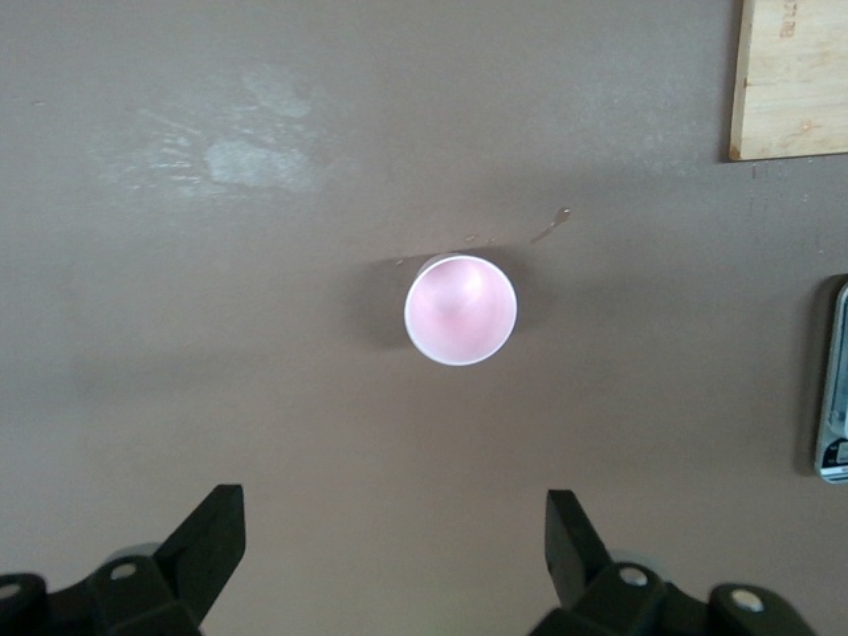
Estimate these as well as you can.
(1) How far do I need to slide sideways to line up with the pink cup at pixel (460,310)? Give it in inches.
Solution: 1.5 in to the right or so.
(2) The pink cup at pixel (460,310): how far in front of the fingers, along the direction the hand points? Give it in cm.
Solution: About 27.6 cm, forward only.
